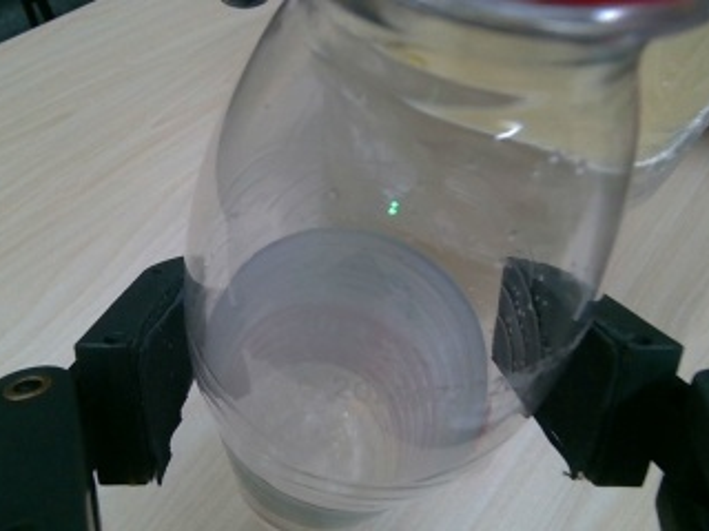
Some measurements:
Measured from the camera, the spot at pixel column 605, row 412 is 3.0 inches away.
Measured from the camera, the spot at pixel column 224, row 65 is 15.4 inches away.
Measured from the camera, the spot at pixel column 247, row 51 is 15.8 inches away.
